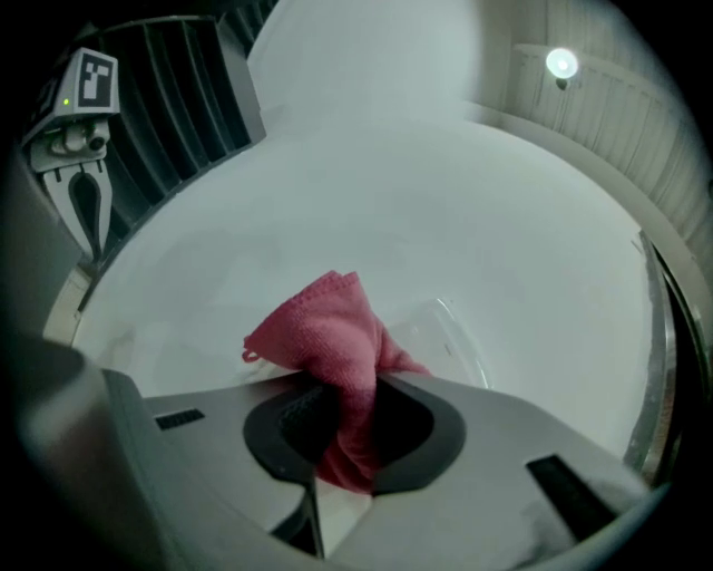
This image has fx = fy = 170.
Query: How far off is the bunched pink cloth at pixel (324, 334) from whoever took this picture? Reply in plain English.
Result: The bunched pink cloth at pixel (324, 334) appears at a camera distance of 8.3cm.
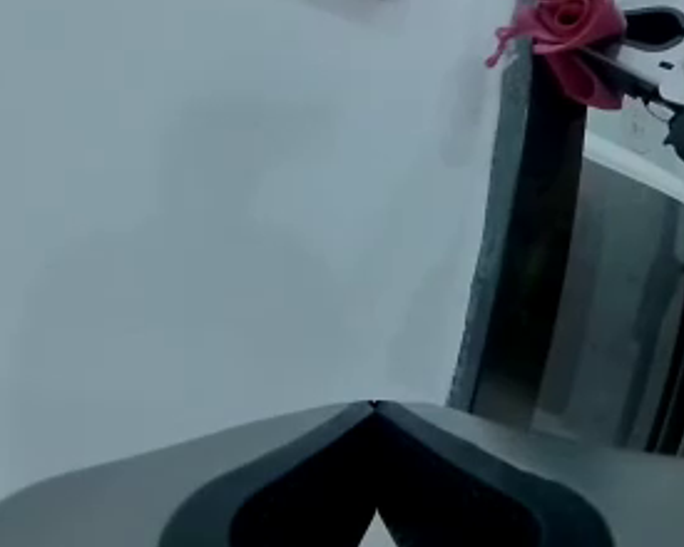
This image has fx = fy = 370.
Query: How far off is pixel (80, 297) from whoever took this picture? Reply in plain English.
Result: Pixel (80, 297) appears at a camera distance of 22.4cm.
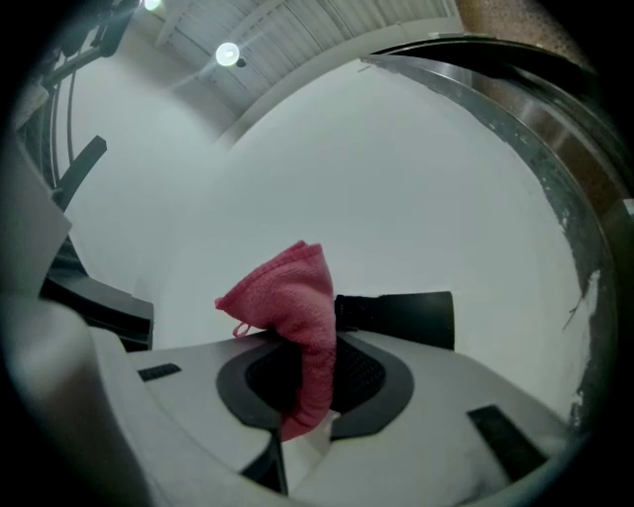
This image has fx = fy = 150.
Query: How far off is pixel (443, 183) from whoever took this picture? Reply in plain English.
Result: Pixel (443, 183) appears at a camera distance of 10.7cm.
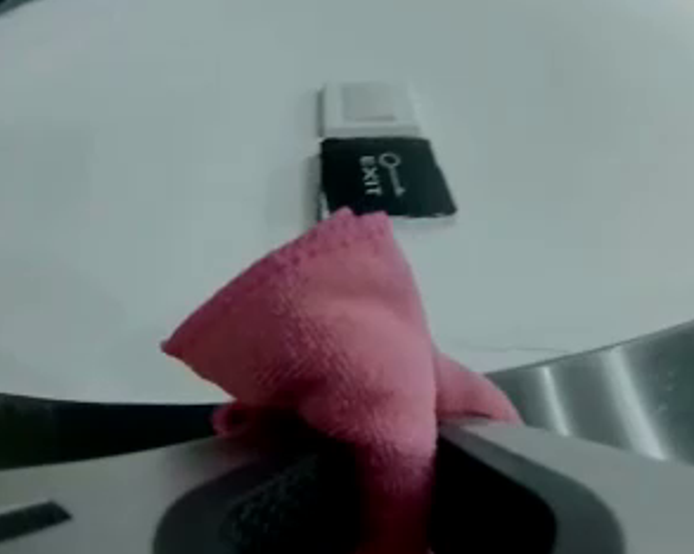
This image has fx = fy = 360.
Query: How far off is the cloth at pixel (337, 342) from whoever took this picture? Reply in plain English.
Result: The cloth at pixel (337, 342) appears at a camera distance of 8.5cm.
